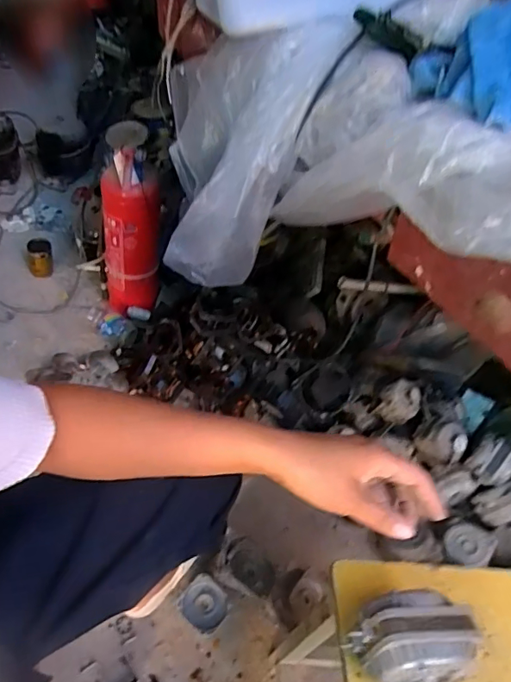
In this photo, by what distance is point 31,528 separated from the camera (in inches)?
19.63

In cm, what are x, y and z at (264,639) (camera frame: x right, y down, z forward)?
(0.9, 52.4, 82.5)

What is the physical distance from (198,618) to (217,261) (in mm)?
613

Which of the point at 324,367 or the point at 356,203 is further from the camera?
the point at 324,367

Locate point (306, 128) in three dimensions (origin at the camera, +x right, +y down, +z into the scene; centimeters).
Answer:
(5.2, -26.3, 69.7)

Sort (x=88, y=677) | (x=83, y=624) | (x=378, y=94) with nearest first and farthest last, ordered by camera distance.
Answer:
(x=83, y=624) → (x=378, y=94) → (x=88, y=677)

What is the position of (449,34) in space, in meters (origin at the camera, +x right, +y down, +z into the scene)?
(0.235, -0.389, 0.762)

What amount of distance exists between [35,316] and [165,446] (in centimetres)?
99.4

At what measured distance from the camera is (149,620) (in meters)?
0.814

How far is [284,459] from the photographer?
0.405 m

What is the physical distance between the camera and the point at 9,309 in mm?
1217

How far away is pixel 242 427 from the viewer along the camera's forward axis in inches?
15.91

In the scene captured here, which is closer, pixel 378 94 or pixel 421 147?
pixel 421 147

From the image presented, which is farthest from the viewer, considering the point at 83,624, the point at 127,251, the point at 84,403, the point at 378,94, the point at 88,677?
the point at 127,251

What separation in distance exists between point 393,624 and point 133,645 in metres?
0.565

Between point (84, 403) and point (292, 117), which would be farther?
point (292, 117)

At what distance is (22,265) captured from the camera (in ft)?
4.409

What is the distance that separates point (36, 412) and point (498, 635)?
0.487m

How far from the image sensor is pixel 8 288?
4.316 ft

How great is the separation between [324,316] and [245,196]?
628 mm

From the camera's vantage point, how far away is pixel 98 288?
4.266 ft

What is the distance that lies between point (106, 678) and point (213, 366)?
25.72 inches

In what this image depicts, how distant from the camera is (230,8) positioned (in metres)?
0.720
